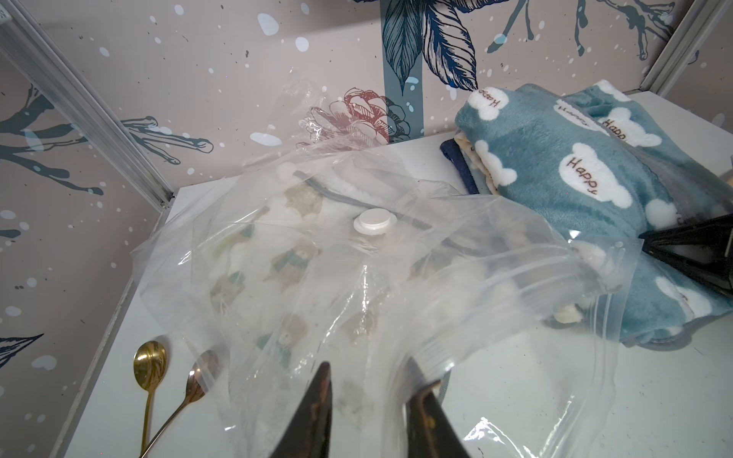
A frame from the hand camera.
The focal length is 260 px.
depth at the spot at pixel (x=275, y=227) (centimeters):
41
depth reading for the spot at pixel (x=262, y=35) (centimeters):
46
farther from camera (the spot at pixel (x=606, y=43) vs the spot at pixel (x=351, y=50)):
spot at pixel (x=606, y=43)
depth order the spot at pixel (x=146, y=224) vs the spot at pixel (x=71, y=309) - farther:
spot at pixel (x=146, y=224)
